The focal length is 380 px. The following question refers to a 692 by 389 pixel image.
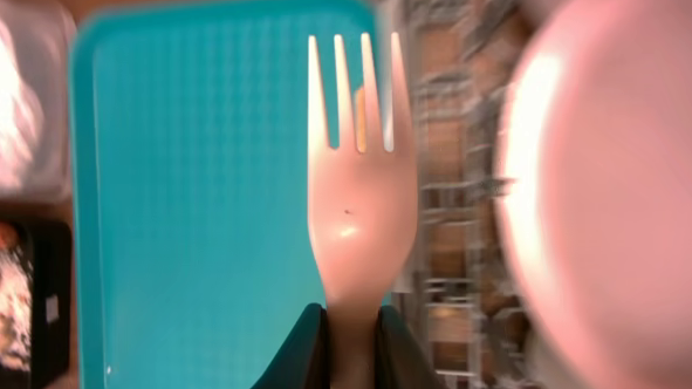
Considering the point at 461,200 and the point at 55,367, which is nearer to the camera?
the point at 461,200

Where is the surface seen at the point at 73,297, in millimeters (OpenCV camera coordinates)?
(-281, 105, 393)

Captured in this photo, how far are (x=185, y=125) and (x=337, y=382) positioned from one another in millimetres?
319

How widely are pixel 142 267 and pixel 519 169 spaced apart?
0.345m

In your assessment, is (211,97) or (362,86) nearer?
(362,86)

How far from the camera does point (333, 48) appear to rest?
1.014 ft

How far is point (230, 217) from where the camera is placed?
343 mm

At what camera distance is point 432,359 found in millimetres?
302

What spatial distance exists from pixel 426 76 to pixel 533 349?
0.712 feet

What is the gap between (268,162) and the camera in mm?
330

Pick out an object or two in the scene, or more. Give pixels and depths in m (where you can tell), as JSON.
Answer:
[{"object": "blurred plate", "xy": [611, 189]}, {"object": "fork", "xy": [351, 213], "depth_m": 0.095}]

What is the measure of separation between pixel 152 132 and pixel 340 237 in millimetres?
328

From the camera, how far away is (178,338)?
0.364m

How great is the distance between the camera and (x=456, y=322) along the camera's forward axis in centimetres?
29.5

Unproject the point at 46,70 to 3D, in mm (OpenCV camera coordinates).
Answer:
(-291, -120, 367)

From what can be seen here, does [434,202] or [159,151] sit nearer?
[434,202]

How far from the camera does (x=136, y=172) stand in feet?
1.199

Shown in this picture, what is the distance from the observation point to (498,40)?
0.879 feet
